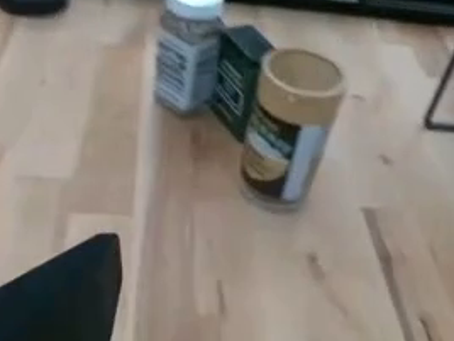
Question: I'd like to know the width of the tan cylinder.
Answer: about 2.1 in

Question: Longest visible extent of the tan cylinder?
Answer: about 4.6 in

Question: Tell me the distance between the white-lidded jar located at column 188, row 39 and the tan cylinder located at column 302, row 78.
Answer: about 4.3 in

